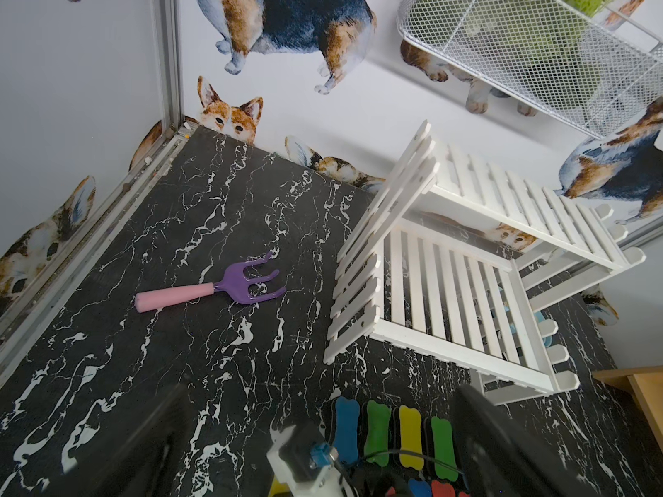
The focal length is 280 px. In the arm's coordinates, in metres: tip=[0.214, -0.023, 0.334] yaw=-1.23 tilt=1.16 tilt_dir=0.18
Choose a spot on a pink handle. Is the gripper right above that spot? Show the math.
Pink handle: at (180, 296)
Spot straight below the gripper: (229, 453)
Offset right in the image ≈ -0.104 m
Offset up in the image ≈ 0.173 m
Image right, in the arm's axes = (cos(yaw), sin(yaw)) = (cos(-1.23), sin(-1.23)) = (0.334, -0.942)
Image up, in the arm's axes = (-sin(yaw), cos(yaw)) = (0.942, 0.334)
Move = offset right * image right + offset up * image up = -0.104 * (0.334, -0.942) + 0.173 * (0.942, 0.334) = (0.128, 0.156) m
New position = tip + move = (0.214, -0.023) + (0.128, 0.156) = (0.342, 0.133) m
Length of the move = sqrt(0.128^2 + 0.156^2) = 0.202 m
Lined up (within 0.02 m)? 0.202 >= 0.02, so no
